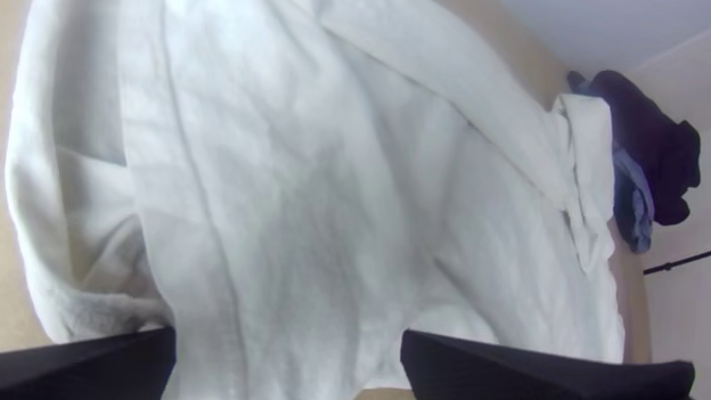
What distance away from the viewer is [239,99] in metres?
0.156

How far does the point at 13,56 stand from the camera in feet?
0.335

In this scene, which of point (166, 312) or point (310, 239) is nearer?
point (166, 312)

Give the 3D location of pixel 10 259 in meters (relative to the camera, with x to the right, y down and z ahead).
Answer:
(-0.105, 0.016, 0.086)

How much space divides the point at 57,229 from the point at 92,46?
8.5 cm

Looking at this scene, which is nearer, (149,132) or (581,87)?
(149,132)

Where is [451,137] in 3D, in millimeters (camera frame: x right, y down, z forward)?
(63, -41, 250)

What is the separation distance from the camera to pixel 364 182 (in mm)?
176

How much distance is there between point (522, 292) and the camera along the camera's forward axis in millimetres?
257

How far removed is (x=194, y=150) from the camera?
134 millimetres

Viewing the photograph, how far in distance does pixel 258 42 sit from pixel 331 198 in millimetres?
82

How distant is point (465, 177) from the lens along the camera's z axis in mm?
251

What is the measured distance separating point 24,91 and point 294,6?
0.148 meters

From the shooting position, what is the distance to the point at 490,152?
11.32 inches

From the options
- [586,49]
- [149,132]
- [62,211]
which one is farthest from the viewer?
[586,49]

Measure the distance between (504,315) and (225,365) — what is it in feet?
0.611

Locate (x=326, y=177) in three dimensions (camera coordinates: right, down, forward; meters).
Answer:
(-0.012, -0.010, 0.166)

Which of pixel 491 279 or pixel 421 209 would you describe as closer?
pixel 421 209

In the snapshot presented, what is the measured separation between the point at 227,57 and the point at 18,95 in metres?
0.091

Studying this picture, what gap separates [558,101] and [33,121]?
1.563 ft

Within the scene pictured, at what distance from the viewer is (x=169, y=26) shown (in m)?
0.152

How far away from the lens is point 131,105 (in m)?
0.128

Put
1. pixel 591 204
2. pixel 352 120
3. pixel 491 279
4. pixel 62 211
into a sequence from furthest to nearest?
pixel 591 204 → pixel 491 279 → pixel 352 120 → pixel 62 211
